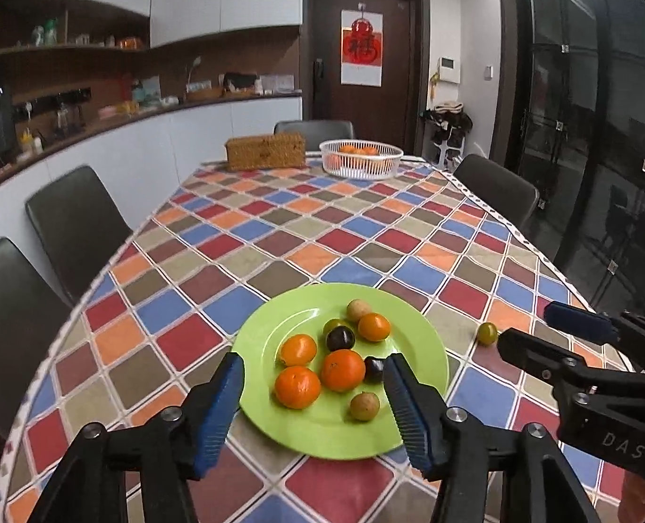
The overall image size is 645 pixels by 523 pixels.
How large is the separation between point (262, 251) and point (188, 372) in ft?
0.81

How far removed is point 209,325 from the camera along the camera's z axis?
329mm

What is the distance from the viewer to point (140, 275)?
41.5cm

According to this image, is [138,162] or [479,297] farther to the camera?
[138,162]

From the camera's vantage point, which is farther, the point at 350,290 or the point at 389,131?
the point at 389,131

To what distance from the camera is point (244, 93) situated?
1.69 metres

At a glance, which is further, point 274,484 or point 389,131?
point 389,131

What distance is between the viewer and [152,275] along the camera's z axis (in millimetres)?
416

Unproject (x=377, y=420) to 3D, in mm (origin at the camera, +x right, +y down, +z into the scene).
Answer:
(49, 137, 223)

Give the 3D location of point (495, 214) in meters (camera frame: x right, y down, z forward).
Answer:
(0.444, -0.128, 0.647)

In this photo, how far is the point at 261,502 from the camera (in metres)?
0.17

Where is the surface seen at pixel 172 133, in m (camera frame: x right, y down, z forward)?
(-0.996, -0.884, 1.634)

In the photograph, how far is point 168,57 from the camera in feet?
5.06

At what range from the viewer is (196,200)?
680mm

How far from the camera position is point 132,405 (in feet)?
0.74

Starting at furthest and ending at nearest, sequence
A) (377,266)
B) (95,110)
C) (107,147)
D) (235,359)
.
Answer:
(95,110), (107,147), (377,266), (235,359)

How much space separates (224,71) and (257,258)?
1.97m

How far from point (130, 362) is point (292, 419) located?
0.21 metres

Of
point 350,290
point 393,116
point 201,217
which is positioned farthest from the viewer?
point 393,116

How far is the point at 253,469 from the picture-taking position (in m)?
0.19

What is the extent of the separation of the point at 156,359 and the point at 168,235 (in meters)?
0.32

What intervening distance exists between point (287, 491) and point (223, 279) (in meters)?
0.30

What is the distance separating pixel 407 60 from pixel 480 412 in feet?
8.40
